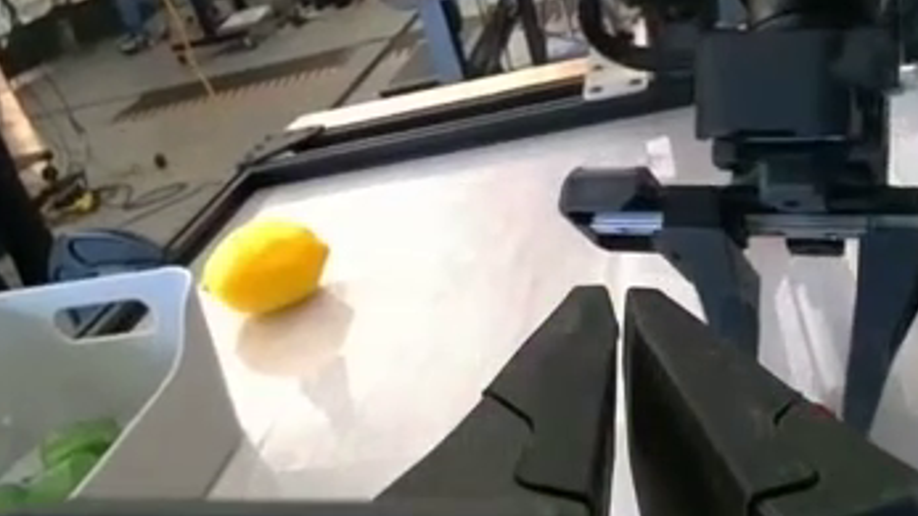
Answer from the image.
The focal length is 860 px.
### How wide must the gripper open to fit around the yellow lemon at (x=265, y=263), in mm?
59 mm

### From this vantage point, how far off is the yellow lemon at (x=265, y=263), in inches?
19.1 in

